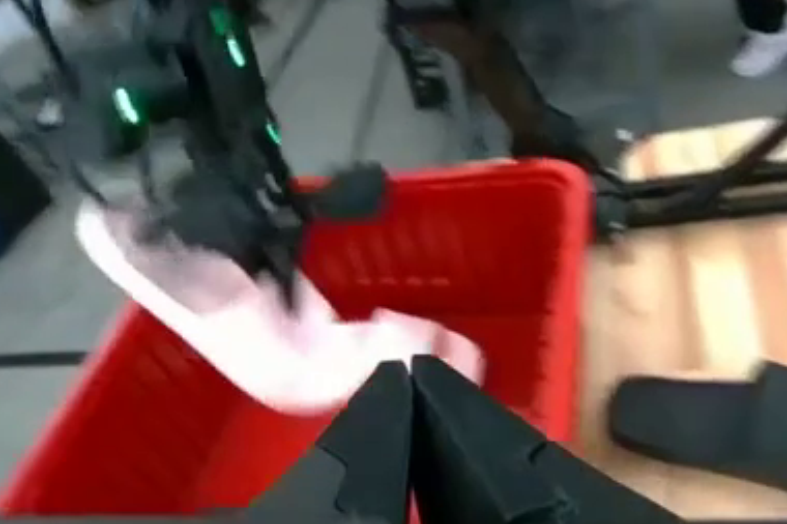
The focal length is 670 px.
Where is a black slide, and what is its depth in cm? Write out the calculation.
Pixel: (783, 431)
Edges: (755, 481), (782, 366)
Apparent size = √((782 − 755)² + (481 − 366)²) = 118 px
Real size ≈ 9.9 cm
Depth = focal length × real size ÷ apparent size = 670 × 9.9 ÷ 118 = 56.2 cm
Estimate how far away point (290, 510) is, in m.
0.061
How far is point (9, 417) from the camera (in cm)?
227.4
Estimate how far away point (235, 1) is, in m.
0.421
